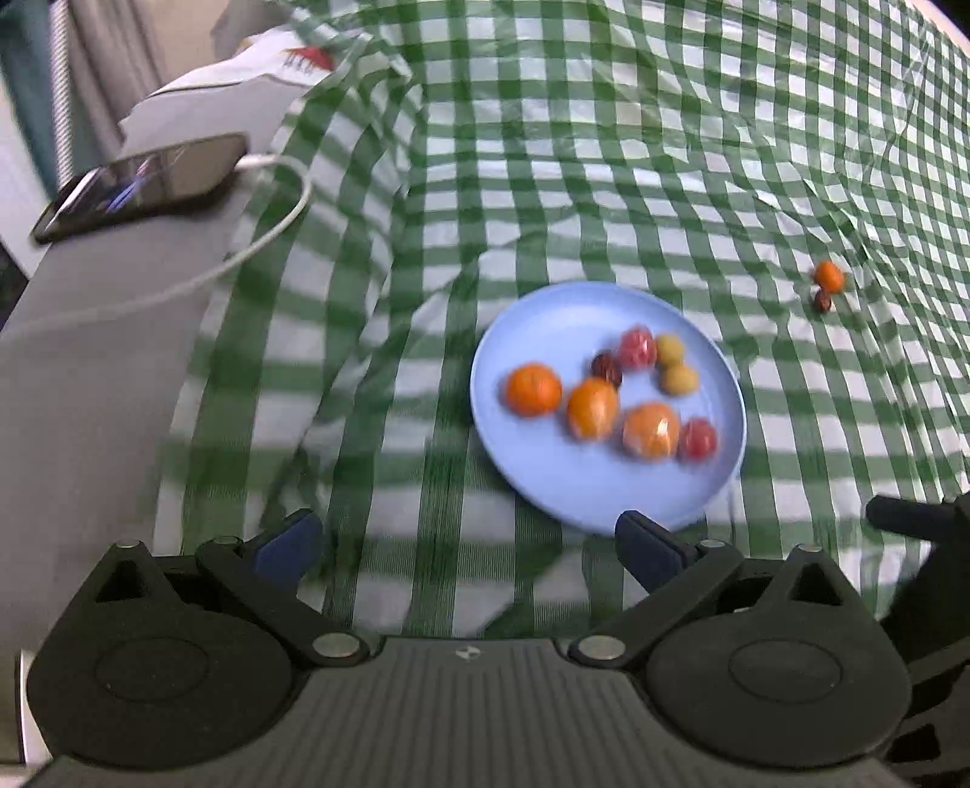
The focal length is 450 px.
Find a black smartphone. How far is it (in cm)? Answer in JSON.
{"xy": [180, 179], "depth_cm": 20.1}
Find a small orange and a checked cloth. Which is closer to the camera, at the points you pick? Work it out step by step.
Small orange: pixel (533, 390), depth ≈ 28.7 cm
Checked cloth: pixel (692, 151), depth ≈ 47.0 cm
Depths: 28.7 < 47.0
Closer to the camera: small orange
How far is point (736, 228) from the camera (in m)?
0.419
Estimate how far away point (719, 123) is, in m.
0.445
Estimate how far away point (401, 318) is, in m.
0.347
